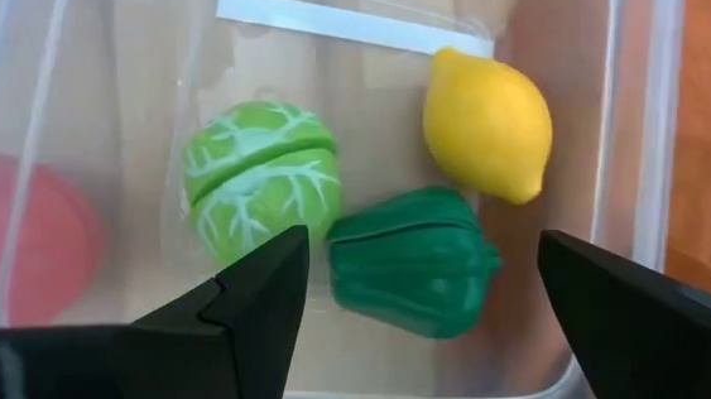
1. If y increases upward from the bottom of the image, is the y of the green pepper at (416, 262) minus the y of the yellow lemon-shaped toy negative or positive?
negative
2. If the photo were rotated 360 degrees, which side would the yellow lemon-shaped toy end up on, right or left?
right
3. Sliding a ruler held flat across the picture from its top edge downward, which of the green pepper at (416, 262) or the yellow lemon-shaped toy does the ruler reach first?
the yellow lemon-shaped toy
